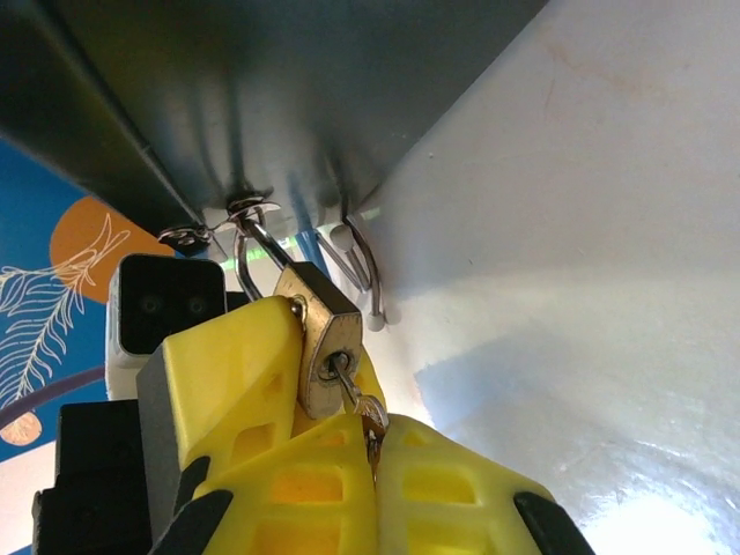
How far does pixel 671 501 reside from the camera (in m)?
0.097

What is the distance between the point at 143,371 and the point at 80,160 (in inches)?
2.90

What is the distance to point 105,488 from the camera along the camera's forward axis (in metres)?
0.132

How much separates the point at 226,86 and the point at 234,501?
0.059 metres

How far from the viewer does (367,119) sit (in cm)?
10.1

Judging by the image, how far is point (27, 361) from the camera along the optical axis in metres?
0.630

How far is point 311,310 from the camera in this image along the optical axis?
10.2 cm

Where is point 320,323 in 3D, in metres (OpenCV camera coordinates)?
(-0.010, 0.010, 0.098)

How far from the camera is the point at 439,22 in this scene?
71mm

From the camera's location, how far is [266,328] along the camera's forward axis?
10.4 centimetres

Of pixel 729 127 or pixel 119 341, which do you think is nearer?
pixel 729 127

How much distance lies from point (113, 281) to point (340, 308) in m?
0.121

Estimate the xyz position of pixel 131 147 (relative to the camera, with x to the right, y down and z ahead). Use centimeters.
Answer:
(-3.8, -2.1, 7.3)

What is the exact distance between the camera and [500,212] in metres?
0.120

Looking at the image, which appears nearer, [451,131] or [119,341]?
[451,131]

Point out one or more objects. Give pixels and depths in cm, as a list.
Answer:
- thin silvery key [368, 414]: 9.0 cm
- small brass padlock [330, 340]: 9.8 cm

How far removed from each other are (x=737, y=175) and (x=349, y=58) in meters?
0.058
